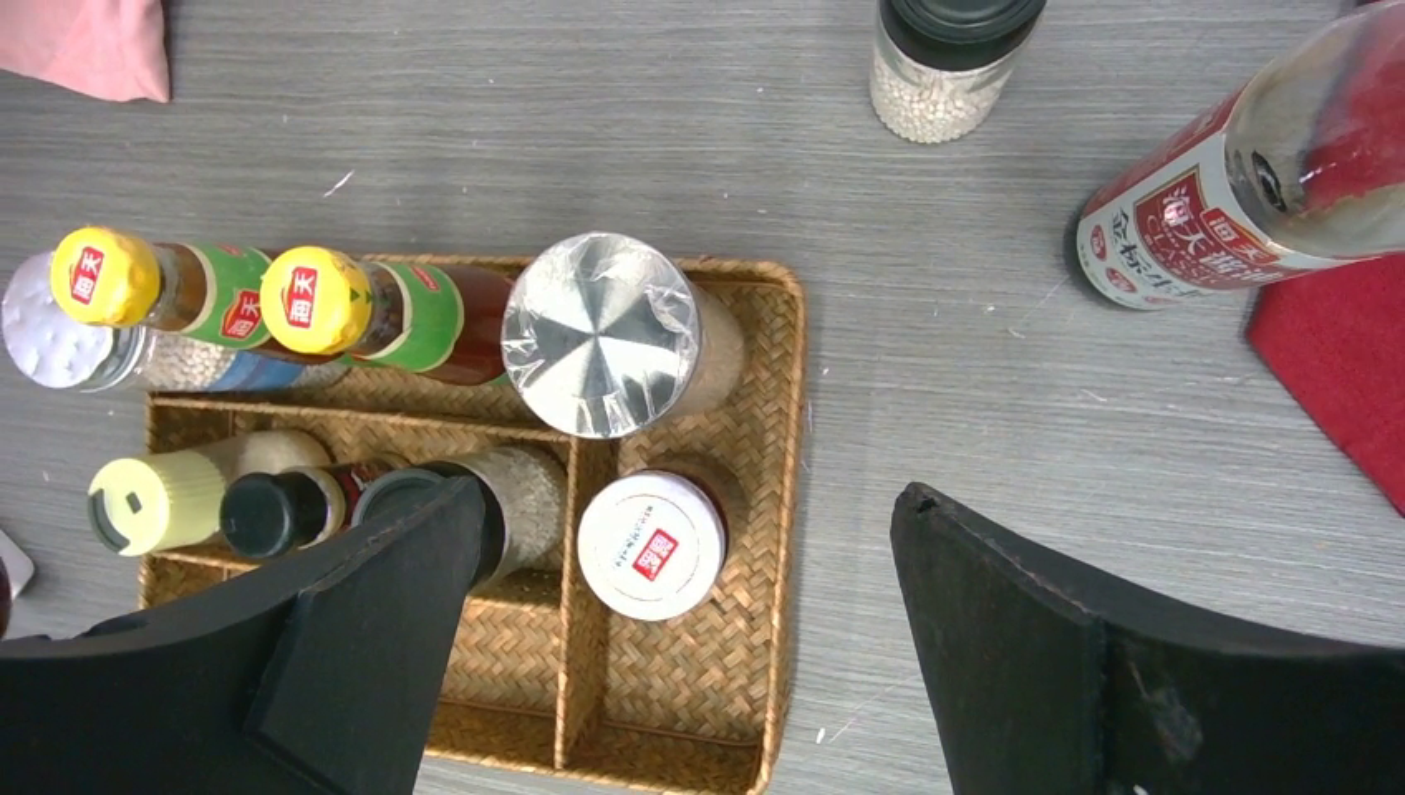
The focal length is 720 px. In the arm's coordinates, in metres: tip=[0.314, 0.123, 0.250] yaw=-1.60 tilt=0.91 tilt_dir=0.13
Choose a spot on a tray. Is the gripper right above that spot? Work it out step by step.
Tray: at (592, 696)
Where the gripper would land: (776, 448)
Error right in the picture ≈ -0.099 m
Error up in the picture ≈ -0.135 m
Picture right, in the arm's axes = (cos(yaw), sin(yaw)) = (cos(-1.60), sin(-1.60)) = (-0.029, -1.000)
Picture up, in the arm's axes = (-sin(yaw), cos(yaw)) = (1.000, -0.029)
Move = error right · picture right + error up · picture up = -0.099 · (-0.029, -1.000) + (-0.135) · (1.000, -0.029) = (-0.132, 0.103) m
Target = tip + move = (0.314, 0.123) + (-0.132, 0.103) = (0.182, 0.226) m
Distance to move = √((-0.132)² + 0.103²) = 0.167 m
Lined up (within 0.02 m)? 0.167 ≥ 0.02, so no
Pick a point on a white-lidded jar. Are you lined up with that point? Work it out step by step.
White-lidded jar: at (651, 542)
Where the gripper would land: (776, 448)
Error right in the picture ≈ -0.043 m
Error up in the picture ≈ -0.035 m
Picture right, in the arm's axes = (cos(yaw), sin(yaw)) = (cos(-1.60), sin(-1.60)) = (-0.029, -1.000)
Picture up, in the arm's axes = (-sin(yaw), cos(yaw)) = (1.000, -0.029)
Move = error right · picture right + error up · picture up = -0.043 · (-0.029, -1.000) + (-0.035) · (1.000, -0.029) = (-0.034, 0.044) m
Target = tip + move = (0.314, 0.123) + (-0.034, 0.044) = (0.280, 0.167) m
Distance to move = √((-0.034)² + 0.044²) = 0.056 m
Lined up (within 0.02 m)? 0.056 ≥ 0.02, so no
